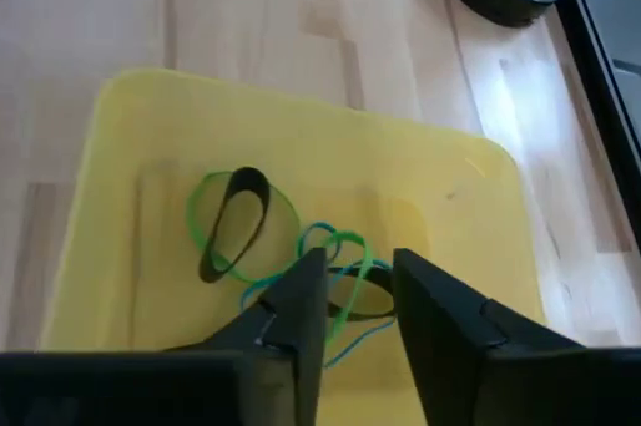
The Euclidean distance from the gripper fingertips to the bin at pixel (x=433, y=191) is 5.4 in.
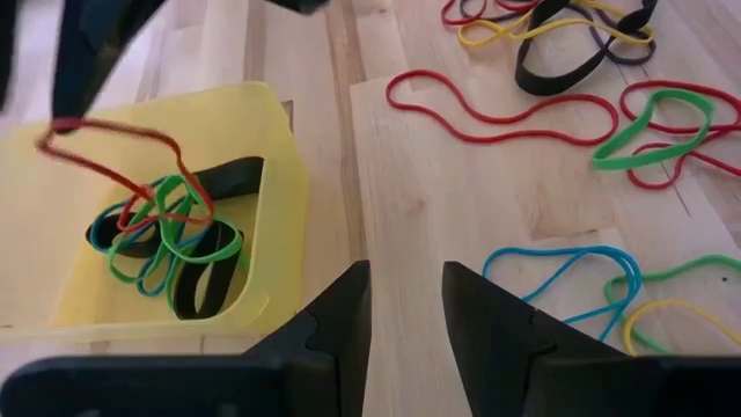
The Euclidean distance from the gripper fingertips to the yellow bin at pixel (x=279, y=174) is 4.1 in.
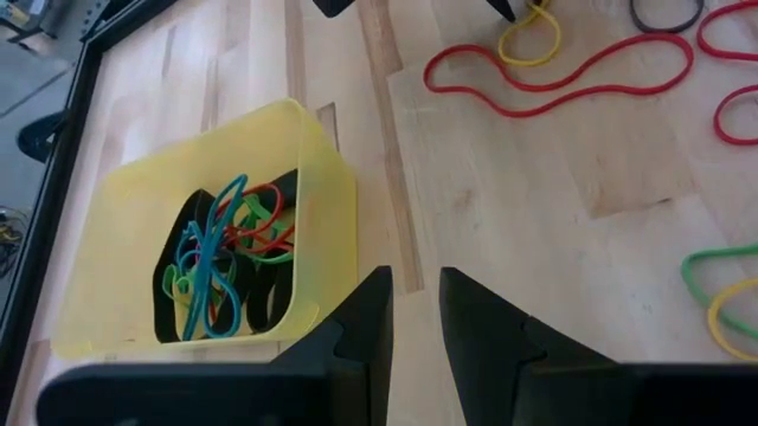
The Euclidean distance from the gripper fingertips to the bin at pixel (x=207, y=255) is 6.4 in.
